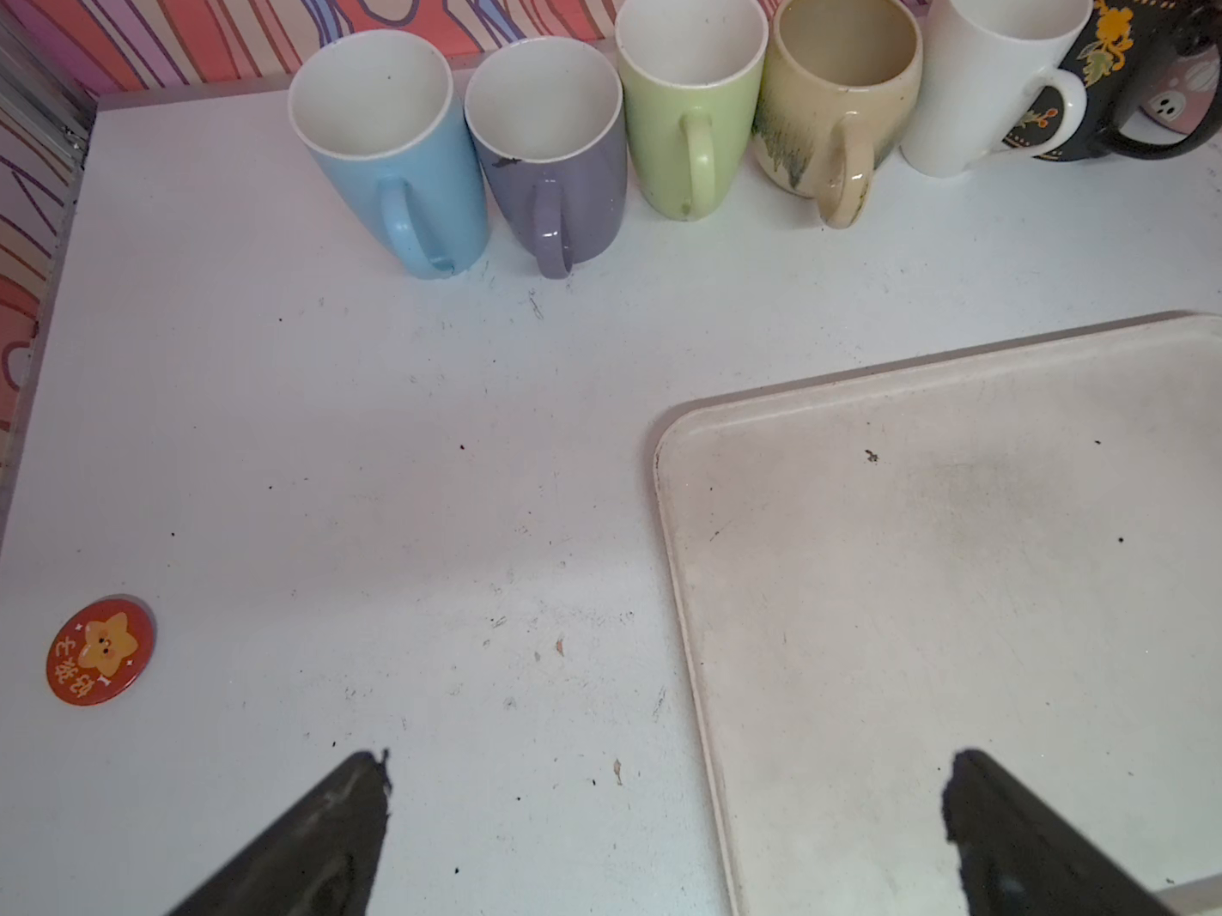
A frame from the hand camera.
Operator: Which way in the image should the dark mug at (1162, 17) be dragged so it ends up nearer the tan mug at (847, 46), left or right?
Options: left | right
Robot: left
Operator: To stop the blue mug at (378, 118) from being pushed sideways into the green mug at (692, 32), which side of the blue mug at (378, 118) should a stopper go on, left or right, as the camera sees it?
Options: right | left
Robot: right
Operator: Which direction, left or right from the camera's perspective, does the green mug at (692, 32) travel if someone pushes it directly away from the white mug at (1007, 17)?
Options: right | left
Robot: left
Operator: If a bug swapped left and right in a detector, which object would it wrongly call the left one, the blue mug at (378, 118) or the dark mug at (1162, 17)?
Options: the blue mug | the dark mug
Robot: the dark mug
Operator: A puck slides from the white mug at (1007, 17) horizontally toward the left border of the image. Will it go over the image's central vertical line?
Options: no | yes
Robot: yes
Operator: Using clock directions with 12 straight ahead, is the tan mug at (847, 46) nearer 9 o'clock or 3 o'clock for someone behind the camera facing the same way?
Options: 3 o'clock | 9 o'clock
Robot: 3 o'clock
